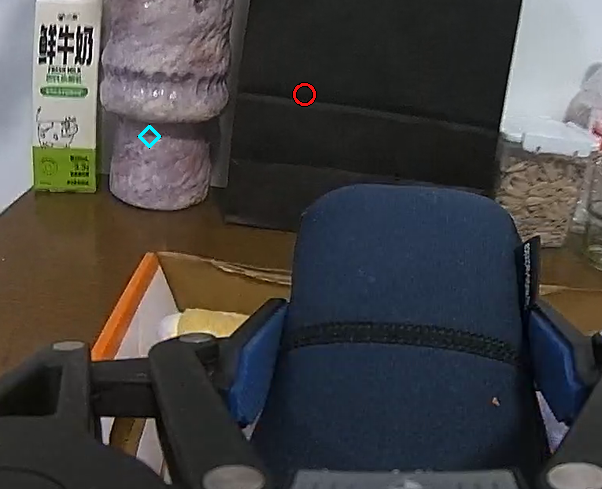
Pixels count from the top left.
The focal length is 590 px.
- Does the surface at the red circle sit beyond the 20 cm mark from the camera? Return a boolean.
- True
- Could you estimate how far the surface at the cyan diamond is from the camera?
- 56.4 cm
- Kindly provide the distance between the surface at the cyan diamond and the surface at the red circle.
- 16.0 cm
